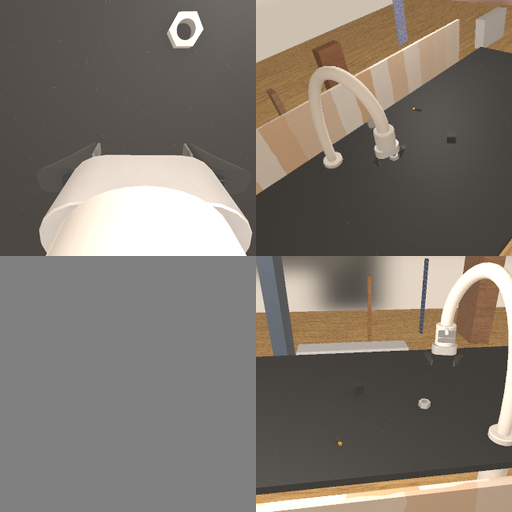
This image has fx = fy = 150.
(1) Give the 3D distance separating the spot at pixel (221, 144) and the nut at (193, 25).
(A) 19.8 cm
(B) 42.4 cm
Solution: A
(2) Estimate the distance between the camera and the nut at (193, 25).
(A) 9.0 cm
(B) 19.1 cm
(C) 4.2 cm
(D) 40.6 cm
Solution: B
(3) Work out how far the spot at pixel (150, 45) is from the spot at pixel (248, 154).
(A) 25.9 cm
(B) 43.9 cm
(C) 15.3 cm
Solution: A
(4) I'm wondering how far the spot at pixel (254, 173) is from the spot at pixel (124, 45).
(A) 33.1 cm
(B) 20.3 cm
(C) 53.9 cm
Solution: A
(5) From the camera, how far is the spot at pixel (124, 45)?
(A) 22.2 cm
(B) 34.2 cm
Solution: A
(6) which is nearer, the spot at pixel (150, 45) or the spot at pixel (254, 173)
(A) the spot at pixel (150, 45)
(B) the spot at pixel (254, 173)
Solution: A
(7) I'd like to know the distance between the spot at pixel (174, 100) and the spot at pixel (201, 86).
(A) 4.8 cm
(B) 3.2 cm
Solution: A
